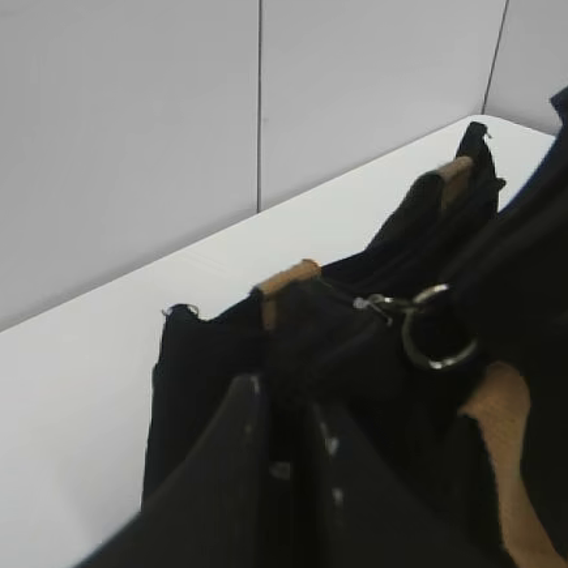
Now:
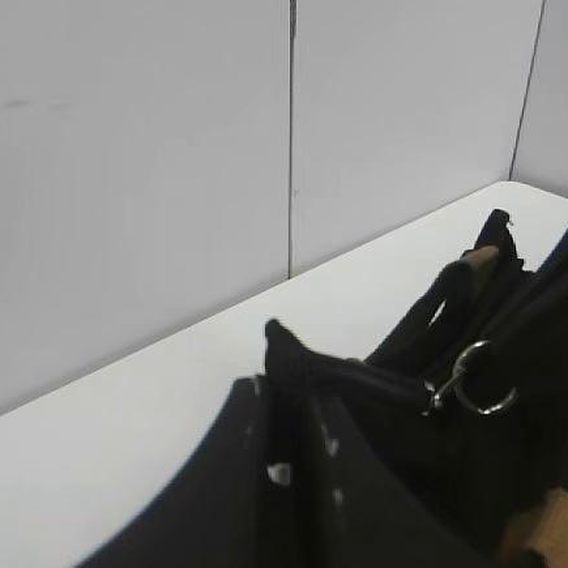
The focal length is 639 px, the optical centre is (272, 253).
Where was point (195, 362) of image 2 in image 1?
[158, 298]
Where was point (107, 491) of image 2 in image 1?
[67, 430]
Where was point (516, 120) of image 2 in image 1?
[490, 51]
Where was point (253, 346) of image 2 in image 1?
[220, 282]
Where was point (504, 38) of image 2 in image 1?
out of view
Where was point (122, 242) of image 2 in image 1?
[76, 169]
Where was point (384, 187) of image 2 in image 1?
[355, 118]
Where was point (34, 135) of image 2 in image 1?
out of view
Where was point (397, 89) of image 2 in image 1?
[370, 10]
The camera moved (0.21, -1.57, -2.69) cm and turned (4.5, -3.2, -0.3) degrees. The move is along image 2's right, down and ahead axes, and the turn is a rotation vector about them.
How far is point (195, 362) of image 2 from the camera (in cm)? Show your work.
Match in image 1: (158, 298)
Lens distortion: small
With the camera's turn undone = (158, 298) rotated by (-4.5, 3.2, 0.3) degrees = (193, 348)
Parallax in y = 348 − 362 = -14 px
Pixels from centre = 348 − 253 = 95 px
Depth = (focal length × move down − pixels from centre × move ahead) / parallax = (639 × (-1.57) − 95 × (-2.69)) / (-14) = (-1003.23 − (-255.55)) / (-14) = -747.68 / (-14) = 53.4 cm
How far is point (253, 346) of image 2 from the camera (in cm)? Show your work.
Match in image 1: (220, 282)
Lens distortion: small
With the camera's turn undone = (220, 282) rotated by (-4.5, 3.2, 0.3) degrees = (255, 332)
Parallax in y = 332 − 346 = -14 px
Pixels from centre = 332 − 253 = 79 px
Depth = (focal length × move down − pixels from centre × move ahead) / parallax = (639 × (-1.57) − 79 × (-2.69)) / (-14) = (-1003.23 − (-212.51)) / (-14) = -790.72 / (-14) = 56.5 cm
